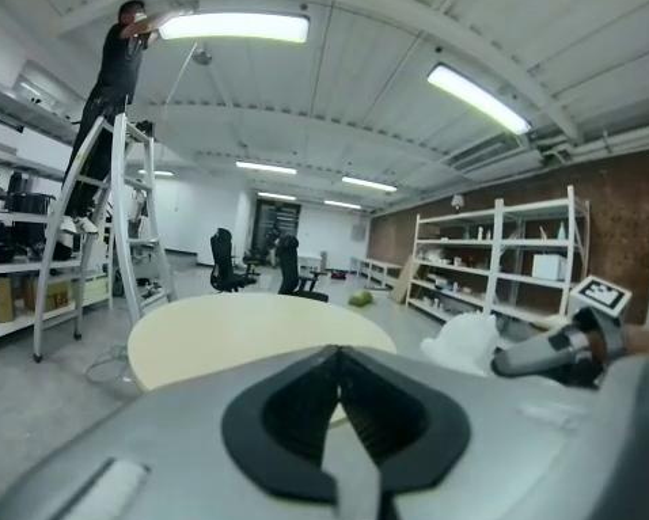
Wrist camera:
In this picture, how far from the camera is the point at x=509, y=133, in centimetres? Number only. 140.3
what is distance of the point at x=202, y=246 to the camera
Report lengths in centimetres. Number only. 471.0
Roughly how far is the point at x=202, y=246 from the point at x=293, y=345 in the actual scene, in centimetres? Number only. 503.7
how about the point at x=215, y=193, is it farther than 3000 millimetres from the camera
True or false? True
